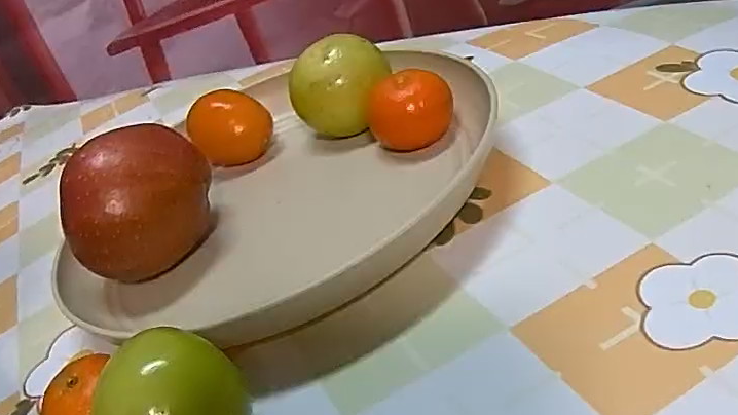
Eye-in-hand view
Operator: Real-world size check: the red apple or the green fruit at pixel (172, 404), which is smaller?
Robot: the green fruit
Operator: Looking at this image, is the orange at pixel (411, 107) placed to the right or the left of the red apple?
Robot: right
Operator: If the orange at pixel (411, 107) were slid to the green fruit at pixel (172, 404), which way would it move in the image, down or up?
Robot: down
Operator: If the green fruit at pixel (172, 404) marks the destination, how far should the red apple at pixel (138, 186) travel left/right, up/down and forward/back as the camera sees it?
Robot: right by 1.8 inches; down by 2.8 inches; back by 3.5 inches
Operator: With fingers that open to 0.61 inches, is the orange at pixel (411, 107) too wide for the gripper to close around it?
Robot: yes
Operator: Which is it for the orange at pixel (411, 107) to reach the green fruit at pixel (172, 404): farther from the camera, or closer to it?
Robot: closer
